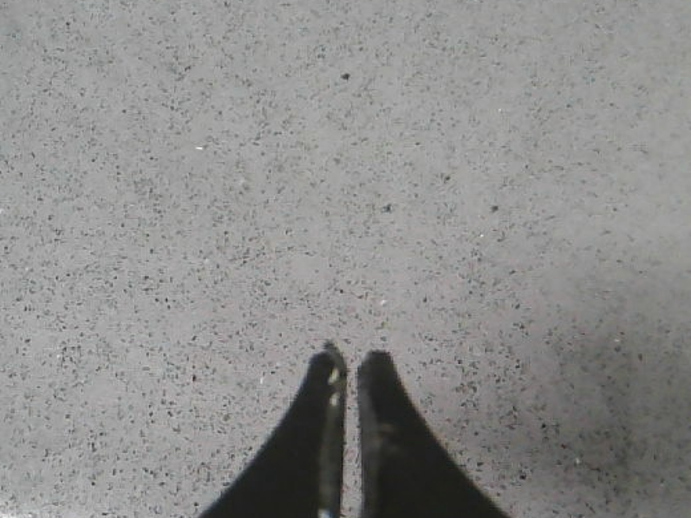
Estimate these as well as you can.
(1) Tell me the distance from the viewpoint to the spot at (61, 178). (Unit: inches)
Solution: 15.3 inches
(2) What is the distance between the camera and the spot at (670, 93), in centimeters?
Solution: 37.9 centimeters
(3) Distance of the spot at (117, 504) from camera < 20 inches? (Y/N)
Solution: Y
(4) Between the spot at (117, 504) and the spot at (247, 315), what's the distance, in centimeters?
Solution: 11.0 centimeters
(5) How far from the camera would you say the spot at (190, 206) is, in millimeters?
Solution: 378 millimeters
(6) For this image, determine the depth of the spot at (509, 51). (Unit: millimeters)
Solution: 396 millimeters
